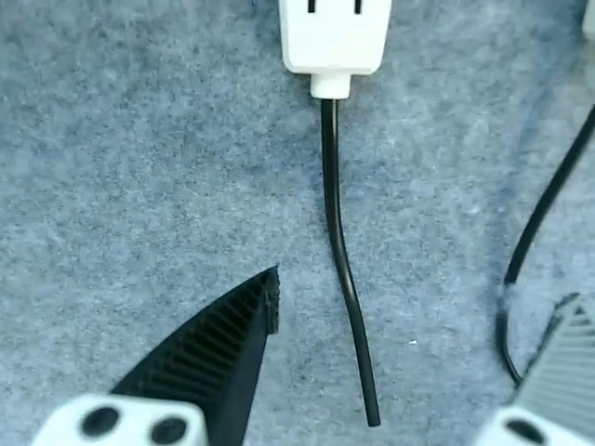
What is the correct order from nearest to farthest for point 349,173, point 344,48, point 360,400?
1. point 344,48
2. point 349,173
3. point 360,400

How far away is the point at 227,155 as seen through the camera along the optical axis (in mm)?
147

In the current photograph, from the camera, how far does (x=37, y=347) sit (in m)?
0.184

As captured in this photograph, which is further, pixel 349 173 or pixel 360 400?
pixel 360 400

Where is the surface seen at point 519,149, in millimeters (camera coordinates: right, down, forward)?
(77, -26, 145)

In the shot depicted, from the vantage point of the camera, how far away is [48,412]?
201mm

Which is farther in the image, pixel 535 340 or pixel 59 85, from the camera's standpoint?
pixel 535 340

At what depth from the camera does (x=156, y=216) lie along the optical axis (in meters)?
0.157

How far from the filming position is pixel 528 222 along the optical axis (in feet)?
0.507

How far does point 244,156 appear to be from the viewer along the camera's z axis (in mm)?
147

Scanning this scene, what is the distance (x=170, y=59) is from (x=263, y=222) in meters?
0.063

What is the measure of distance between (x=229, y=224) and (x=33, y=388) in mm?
128

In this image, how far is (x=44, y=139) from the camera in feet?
0.476

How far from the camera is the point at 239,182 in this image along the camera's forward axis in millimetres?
151

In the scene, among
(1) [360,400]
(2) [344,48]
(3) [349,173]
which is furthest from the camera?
(1) [360,400]

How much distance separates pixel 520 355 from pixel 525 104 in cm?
10.9

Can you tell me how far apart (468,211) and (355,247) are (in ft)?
0.141

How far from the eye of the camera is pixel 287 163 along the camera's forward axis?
14.8 cm

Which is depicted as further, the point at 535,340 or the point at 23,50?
the point at 535,340

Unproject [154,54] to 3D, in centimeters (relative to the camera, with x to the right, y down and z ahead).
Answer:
(-4.4, -5.4, 13.3)

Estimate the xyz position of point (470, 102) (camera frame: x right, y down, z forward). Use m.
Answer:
(0.057, -0.040, 0.138)

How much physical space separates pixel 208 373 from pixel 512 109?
124 mm
